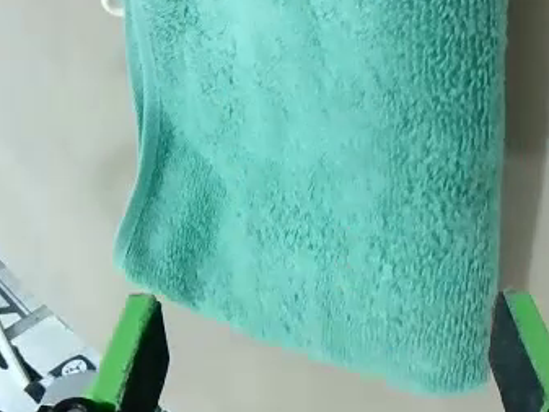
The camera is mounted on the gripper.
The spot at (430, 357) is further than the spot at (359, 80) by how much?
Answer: 3 cm
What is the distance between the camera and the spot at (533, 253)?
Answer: 18 cm
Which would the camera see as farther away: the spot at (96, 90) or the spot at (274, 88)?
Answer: The spot at (96, 90)
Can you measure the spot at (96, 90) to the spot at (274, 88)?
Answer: 18 cm
